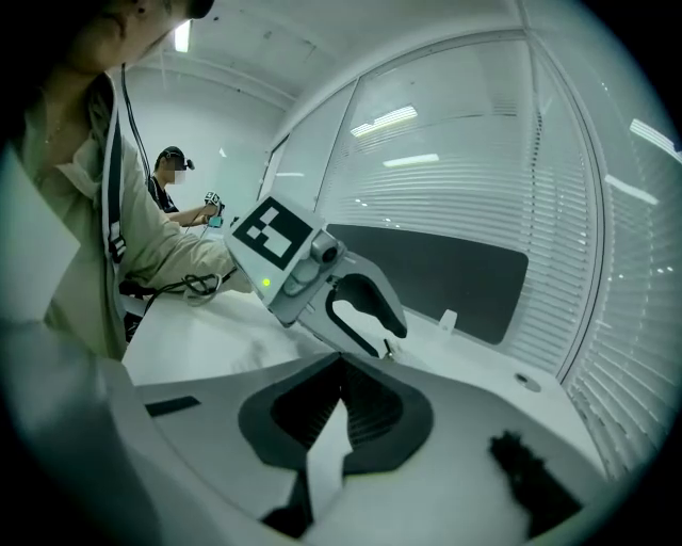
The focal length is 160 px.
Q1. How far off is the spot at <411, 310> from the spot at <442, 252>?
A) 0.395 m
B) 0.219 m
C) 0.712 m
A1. B)

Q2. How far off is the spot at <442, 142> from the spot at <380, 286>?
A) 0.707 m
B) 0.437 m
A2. A)

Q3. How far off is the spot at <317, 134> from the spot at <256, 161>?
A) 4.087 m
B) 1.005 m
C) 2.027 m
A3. C)

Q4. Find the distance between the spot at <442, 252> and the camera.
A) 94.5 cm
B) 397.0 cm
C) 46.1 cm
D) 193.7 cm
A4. C)

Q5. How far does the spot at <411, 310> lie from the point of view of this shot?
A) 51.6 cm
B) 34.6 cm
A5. A)

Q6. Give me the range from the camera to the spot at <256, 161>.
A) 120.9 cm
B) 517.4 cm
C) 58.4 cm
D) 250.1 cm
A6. D)

